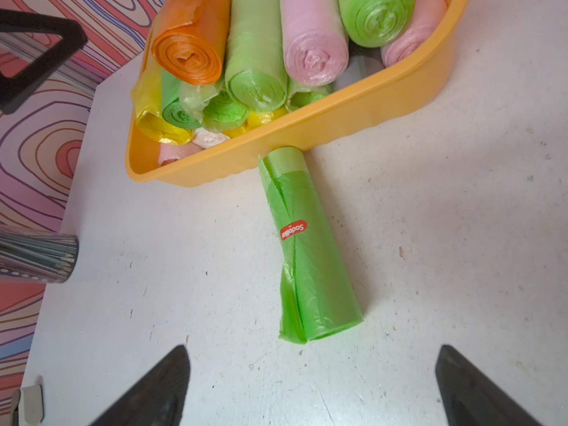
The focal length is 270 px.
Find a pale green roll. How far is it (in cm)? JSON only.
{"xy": [255, 73], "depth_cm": 20.0}
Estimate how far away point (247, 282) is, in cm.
27.1
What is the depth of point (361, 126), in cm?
22.2
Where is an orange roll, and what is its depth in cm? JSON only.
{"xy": [191, 26], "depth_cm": 18.7}
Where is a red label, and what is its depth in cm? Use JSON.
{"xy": [297, 227], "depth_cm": 20.8}
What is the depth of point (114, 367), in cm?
35.3
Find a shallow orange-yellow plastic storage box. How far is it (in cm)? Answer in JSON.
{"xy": [386, 96], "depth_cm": 17.7}
